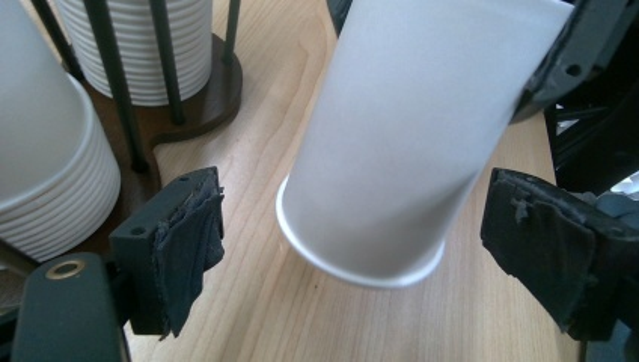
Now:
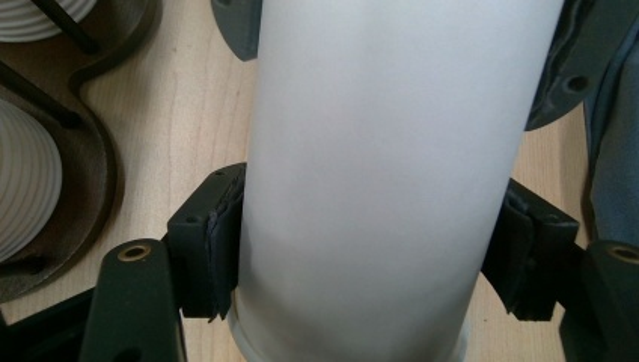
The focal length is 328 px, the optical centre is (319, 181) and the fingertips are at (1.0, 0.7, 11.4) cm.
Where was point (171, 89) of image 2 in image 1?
[225, 167]
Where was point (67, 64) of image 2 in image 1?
[155, 127]
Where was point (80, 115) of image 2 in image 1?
[149, 164]
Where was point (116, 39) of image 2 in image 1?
[199, 121]
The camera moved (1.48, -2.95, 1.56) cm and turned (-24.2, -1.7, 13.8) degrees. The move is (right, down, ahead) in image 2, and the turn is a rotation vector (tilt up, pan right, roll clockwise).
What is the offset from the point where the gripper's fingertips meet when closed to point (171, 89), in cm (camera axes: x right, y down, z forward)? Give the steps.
In image 1: (225, 167)
Lens distortion: small
With the camera's turn undone = (225, 167) rotated by (24.2, 1.7, -13.8) degrees = (208, 44)
Parallax in y = 44 - 89 = -45 px
Pixels from centre = 44 - 181 = -137 px
Depth = (focal length * move down - pixels from centre * move ahead) / parallax = (328 * (-2.95) - (-137) * 1.56) / (-45) = (-967.6 - (-213.72)) / (-45) = -753.88 / (-45) = 16.8 cm
Right of the camera = (x - centre x) * depth / focal length = (171 - 319) * 16.8 / 328 = -7.6 cm
Down from the camera = (y - centre y) * depth / focal length = (89 - 181) * 16.8 / 328 = -4.7 cm
Offset = (right, down, depth) - fingertips = (-7.6, -4.7, 16.8) - (1.0, 0.7, 11.4) = (-8.6, -5.4, 5.4) cm
If I closed now, would that point be between the fingertips? no
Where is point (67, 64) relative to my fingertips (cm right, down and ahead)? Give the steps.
In image 1: (155, 127)
Lens distortion: small
With the camera's turn undone = (155, 127) rotated by (24.2, 1.7, -13.8) degrees = (117, 17)
Parallax in x = 117 - 67 = 50 px
Pixels from centre = 117 - 319 = -202 px
Depth = (focal length * move right - pixels from centre * move ahead) / parallax = (328 * 1.48 - (-202) * 1.56) / 50 = (485.44 - (-315.12)) / 50 = 800.56 / 50 = 16.0 cm
Right of the camera ≈ -12.5 cm
Down from the camera ≈ -5.8 cm
Offset = (right, down, depth) - fingertips = (-12.5, -5.8, 16.0) - (1.0, 0.7, 11.4) = (-13.5, -6.5, 4.6) cm
If I closed now, would that point be between the fingertips? no
